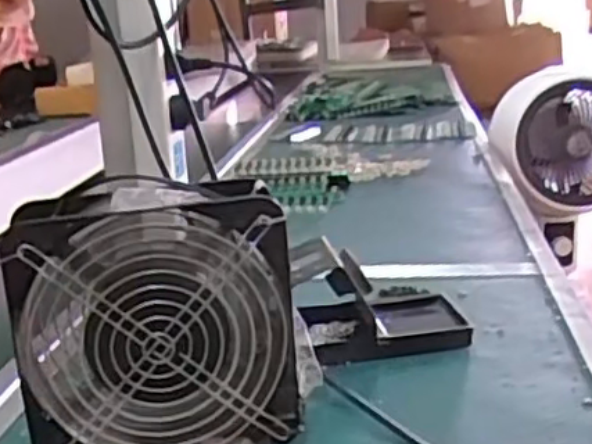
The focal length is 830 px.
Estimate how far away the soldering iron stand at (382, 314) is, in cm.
61.7
